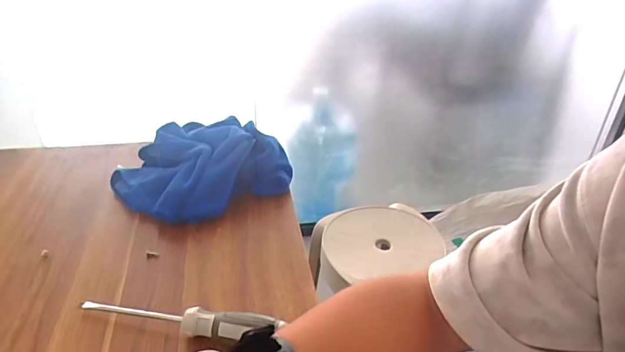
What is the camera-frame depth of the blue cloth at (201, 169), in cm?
54.8
